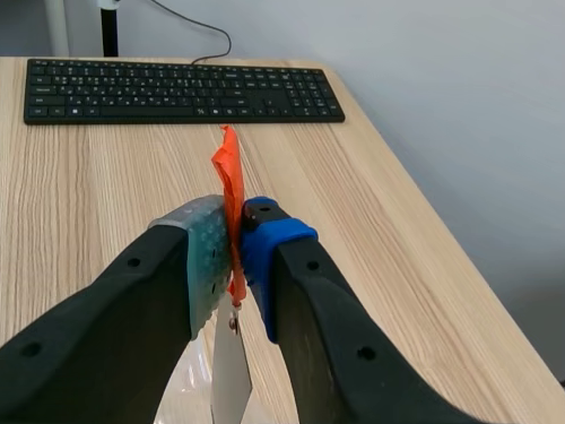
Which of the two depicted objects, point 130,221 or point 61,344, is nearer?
point 61,344

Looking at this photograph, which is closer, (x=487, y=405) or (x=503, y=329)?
(x=487, y=405)

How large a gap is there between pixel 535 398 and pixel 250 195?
34.8 cm

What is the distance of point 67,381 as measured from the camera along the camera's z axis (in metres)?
0.063

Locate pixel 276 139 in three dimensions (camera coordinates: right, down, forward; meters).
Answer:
(-0.008, -0.095, 0.582)

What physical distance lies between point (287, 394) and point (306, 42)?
0.570 m

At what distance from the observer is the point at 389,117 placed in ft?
2.506

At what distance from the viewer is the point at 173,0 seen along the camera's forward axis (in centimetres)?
77.7

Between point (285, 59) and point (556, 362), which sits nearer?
point (285, 59)

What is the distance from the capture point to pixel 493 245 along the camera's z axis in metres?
0.849

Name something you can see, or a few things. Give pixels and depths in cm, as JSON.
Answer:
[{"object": "black keyboard", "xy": [182, 91], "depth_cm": 58.4}]

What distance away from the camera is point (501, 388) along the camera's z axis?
1.359ft

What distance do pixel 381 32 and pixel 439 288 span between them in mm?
414

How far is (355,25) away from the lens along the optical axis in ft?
2.256

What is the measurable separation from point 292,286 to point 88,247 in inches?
14.76

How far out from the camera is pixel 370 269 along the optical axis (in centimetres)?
47.3

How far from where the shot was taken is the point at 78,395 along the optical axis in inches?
2.60

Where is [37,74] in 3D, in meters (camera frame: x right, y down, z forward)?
(-0.302, -0.170, 0.534)
